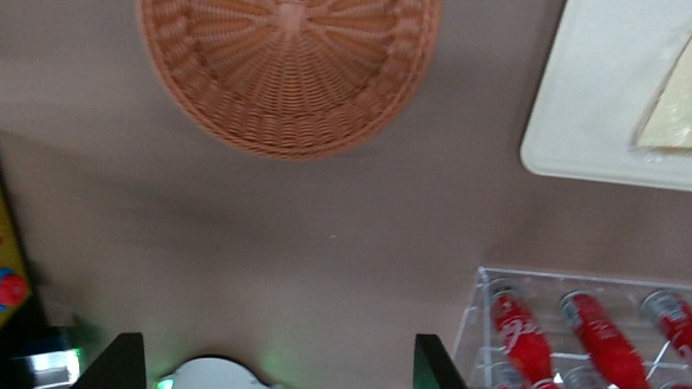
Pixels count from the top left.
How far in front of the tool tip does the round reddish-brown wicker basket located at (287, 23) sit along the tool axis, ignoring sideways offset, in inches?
Close to 14.1 inches.
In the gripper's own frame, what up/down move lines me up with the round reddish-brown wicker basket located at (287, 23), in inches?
It's 7.0 inches up in the gripper's frame.
